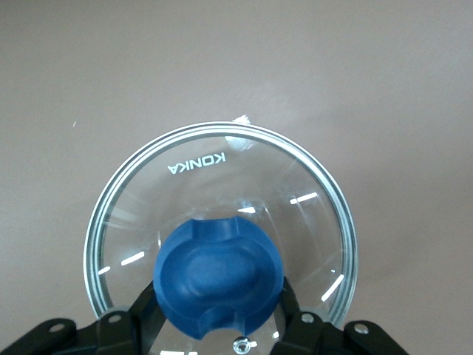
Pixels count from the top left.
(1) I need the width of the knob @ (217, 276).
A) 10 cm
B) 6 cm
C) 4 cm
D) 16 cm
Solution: B)
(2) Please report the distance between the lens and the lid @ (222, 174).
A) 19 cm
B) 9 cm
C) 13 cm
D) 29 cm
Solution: D)
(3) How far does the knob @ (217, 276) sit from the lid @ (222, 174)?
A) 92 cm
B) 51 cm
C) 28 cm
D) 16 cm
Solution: D)
